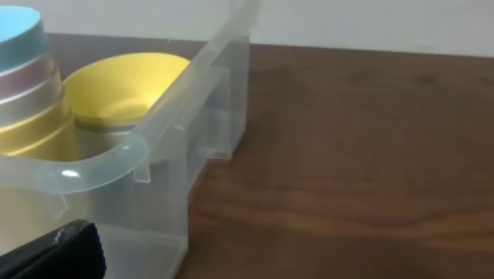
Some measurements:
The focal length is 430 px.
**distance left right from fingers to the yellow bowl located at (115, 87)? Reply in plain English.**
The sideways correction needed to align the end effector with the yellow bowl located at (115, 87) is 6.7 in left.

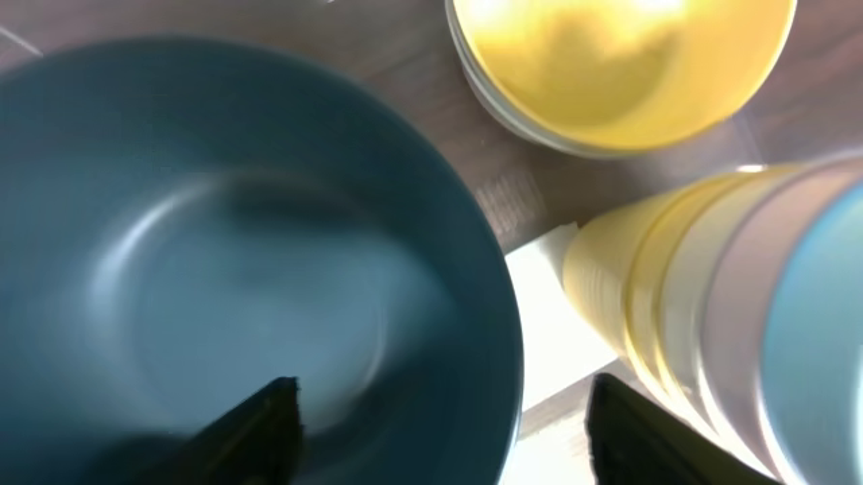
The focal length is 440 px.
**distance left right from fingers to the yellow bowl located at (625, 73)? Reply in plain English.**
The sideways correction needed to align the end effector with the yellow bowl located at (625, 73) is 3.5 in right.

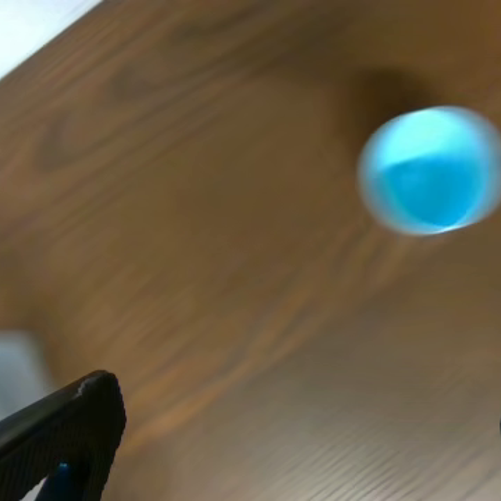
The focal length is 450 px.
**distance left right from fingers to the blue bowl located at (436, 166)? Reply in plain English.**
The sideways correction needed to align the end effector with the blue bowl located at (436, 166) is 3.8 in right.

